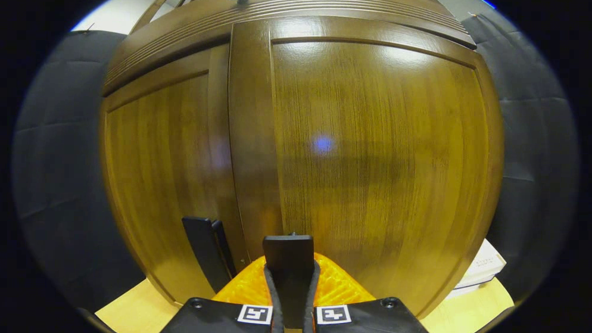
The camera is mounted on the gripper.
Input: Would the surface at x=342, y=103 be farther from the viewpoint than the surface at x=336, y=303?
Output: yes
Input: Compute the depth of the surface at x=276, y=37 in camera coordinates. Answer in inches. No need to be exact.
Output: It's roughly 4 inches from the lens.
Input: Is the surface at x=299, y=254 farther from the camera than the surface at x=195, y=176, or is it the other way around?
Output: The farther one is the surface at x=195, y=176.
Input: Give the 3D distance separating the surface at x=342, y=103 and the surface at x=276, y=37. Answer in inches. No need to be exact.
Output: Estimated: 3 inches.
